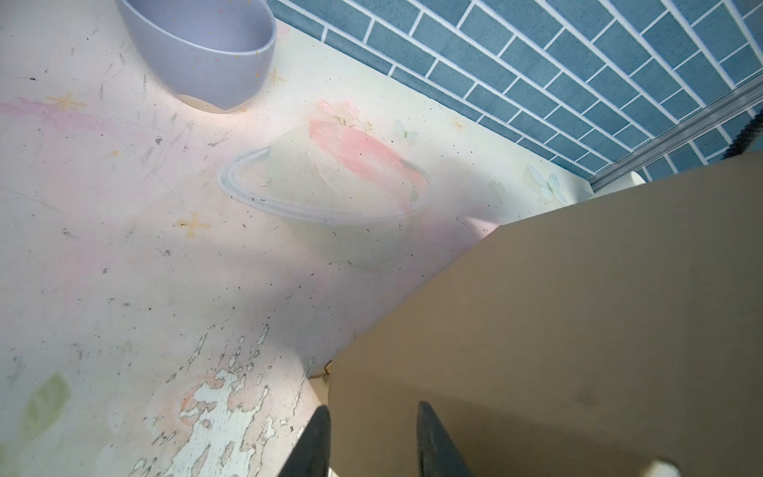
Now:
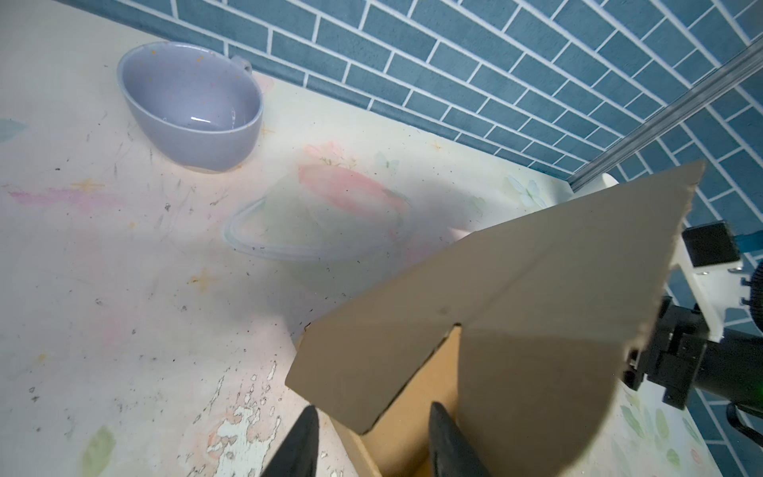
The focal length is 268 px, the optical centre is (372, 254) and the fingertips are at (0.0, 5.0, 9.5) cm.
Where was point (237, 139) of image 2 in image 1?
[243, 67]
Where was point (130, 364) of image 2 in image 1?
[97, 307]
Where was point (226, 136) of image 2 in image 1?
[231, 60]
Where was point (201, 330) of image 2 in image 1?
[185, 280]
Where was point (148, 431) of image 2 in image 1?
[112, 385]
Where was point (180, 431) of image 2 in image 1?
[150, 389]
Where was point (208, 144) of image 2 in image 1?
[208, 66]
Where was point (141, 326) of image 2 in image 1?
[114, 266]
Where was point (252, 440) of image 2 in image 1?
[234, 409]
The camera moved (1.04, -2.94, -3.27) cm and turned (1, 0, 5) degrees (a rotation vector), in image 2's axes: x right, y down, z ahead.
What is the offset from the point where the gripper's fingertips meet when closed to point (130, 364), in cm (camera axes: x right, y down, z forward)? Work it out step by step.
Same point in image 1: (97, 307)
Lens distortion: small
Corrected for the turn = (97, 307) rotated by (-1, 0, -5) degrees = (102, 336)
Shift in x = 102 - 130 = -28 px
Pixels from centre = 102 - 372 = -270 px
Depth = (focal length * move right - pixels from centre * move ahead) / shift = (268 * 1.04 - (-270) * (-3.27)) / (-28) = (278.72 - 882.9) / (-28) = -604.18 / (-28) = 21.6 cm
Right of the camera ~ -19.6 cm
Down from the camera ~ 8.2 cm
Offset = (right, down, depth) - fingertips = (-19.6, 8.2, 21.6) - (0.0, 5.0, 9.5) = (-19.6, 3.2, 12.1) cm
If I closed now, would that point be between the fingertips? no
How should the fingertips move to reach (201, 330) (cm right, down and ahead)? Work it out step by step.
Same point in image 1: (185, 280)
Lens distortion: small, but non-square pixels can throw off triangulation
Estimated depth ~ 24.3 cm
Right of the camera ~ -15.5 cm
Down from the camera ~ 6.4 cm
Offset = (right, down, depth) - fingertips = (-15.5, 6.4, 24.3) - (0.0, 5.0, 9.5) = (-15.5, 1.4, 14.8) cm
If I closed now, would that point be between the fingertips? no
